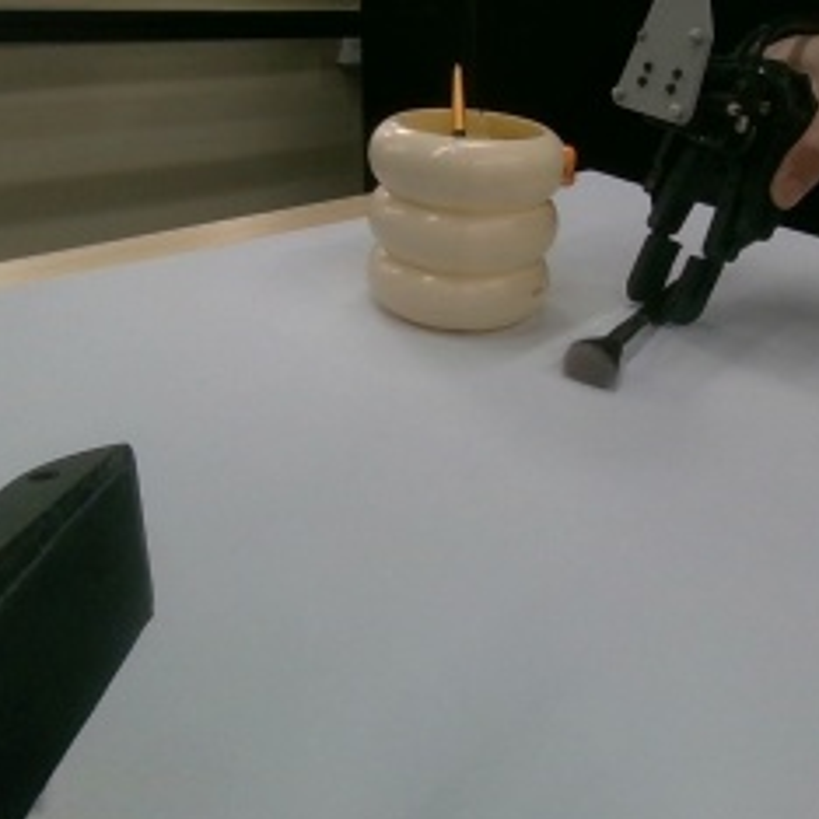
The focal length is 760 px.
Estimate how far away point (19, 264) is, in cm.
49.3
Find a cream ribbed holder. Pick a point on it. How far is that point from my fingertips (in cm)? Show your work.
Where the fingertips would meet: at (499, 471), depth ≈ 11.4 cm
Cream ribbed holder: at (467, 218), depth ≈ 37.1 cm
Forward = object depth - fingertip depth = 37.1 - 11.4 = 25.7 cm
Right of the fingertips ≈ 0.6 cm
Down from the fingertips ≈ -10.6 cm
Straight-line distance = √(forward² + right² + down²) = √(25.7² + 0.6² + (-10.6)²) = 27.8 cm
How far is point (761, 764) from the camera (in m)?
0.198
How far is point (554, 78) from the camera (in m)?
1.254
